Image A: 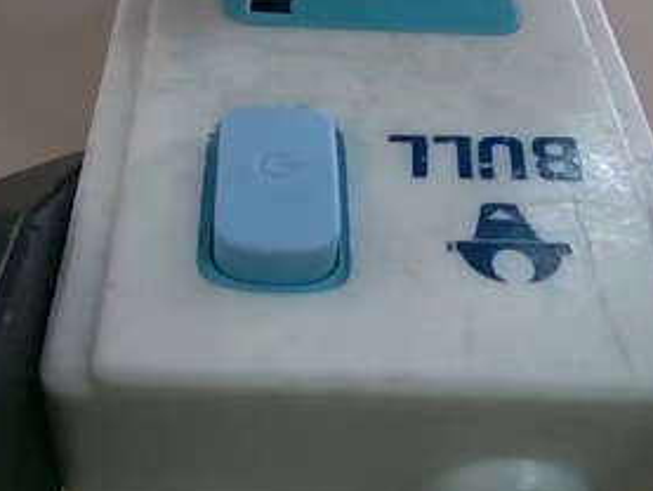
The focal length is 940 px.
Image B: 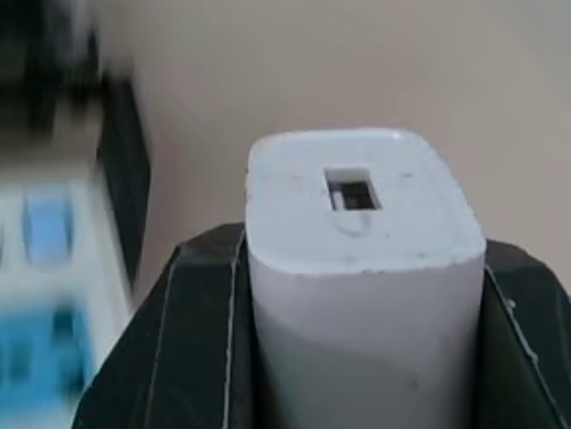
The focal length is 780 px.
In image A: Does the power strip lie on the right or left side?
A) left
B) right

B)

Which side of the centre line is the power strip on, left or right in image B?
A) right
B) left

B)

